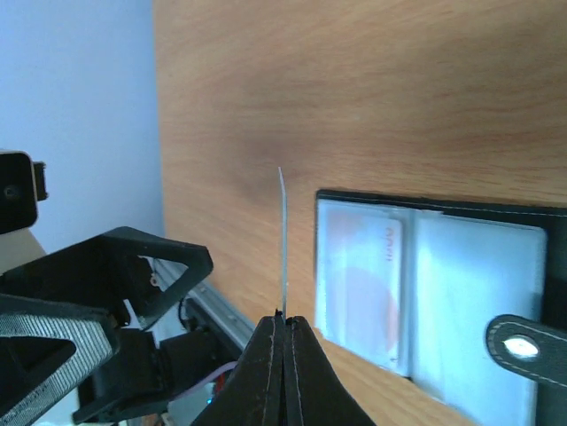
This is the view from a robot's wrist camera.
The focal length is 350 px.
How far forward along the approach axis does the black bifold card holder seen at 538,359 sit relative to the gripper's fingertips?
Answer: 0.014 m
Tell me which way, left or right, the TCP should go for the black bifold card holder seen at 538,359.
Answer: right
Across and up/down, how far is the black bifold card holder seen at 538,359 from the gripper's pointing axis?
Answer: right 0.087 m, then down 0.026 m
